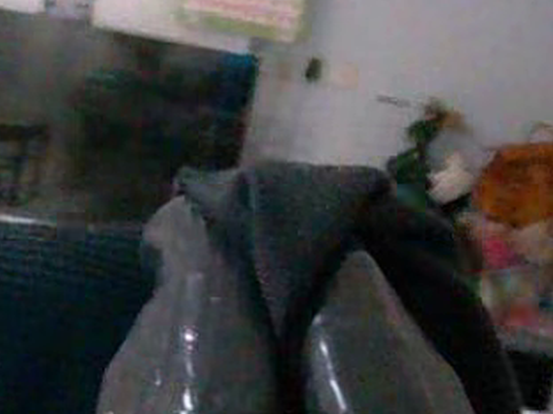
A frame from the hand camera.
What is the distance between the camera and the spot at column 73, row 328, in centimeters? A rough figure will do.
Depth: 10 cm.
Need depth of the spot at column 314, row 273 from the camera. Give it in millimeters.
Estimated at 74 mm.
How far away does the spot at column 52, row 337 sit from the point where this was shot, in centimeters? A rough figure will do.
9 cm or so.
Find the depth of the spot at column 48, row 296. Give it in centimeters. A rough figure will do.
Close to 9 cm.
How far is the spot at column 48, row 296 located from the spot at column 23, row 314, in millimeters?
Around 4 mm.
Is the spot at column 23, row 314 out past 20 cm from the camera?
no
